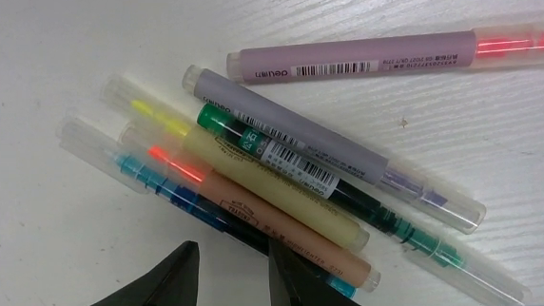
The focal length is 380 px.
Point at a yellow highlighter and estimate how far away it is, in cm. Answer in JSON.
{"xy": [161, 125], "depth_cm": 15.0}
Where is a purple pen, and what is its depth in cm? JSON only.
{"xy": [507, 45], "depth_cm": 11.7}
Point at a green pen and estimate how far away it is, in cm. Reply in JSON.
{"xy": [465, 270], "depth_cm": 14.7}
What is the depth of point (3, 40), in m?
0.16
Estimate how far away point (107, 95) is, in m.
0.16
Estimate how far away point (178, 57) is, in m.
0.15
